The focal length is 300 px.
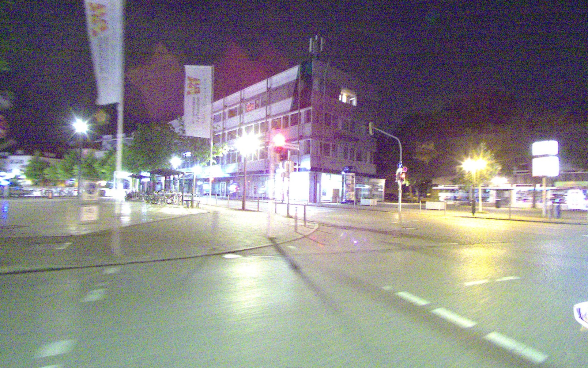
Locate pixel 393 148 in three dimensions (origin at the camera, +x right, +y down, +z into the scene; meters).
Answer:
(14.49, -5.35, 45.16)

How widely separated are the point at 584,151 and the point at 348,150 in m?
27.9

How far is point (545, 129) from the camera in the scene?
104ft

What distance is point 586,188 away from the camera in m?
36.5

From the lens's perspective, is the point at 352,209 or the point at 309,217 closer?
the point at 309,217

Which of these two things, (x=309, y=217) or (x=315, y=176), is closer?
(x=309, y=217)

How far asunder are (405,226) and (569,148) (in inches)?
1265

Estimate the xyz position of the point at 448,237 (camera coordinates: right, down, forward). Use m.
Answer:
(5.26, 1.69, 10.40)

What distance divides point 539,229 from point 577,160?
81.2 feet

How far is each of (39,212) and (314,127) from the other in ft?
87.1

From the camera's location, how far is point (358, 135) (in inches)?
1609

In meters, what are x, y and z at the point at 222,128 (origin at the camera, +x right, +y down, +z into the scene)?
(-12.07, -9.01, 49.22)

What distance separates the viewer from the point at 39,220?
11.3 metres

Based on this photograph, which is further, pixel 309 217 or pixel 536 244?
pixel 309 217

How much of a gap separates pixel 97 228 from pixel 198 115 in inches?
351

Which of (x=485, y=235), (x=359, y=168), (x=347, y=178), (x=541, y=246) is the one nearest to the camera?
(x=541, y=246)

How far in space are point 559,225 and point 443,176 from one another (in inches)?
1360

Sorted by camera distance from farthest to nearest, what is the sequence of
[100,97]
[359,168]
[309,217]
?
[359,168] > [309,217] > [100,97]

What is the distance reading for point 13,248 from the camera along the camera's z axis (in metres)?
6.67

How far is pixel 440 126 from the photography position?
214 feet

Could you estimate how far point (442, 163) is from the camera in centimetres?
4061

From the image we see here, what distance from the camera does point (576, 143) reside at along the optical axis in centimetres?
3181

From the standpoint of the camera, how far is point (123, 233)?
908cm
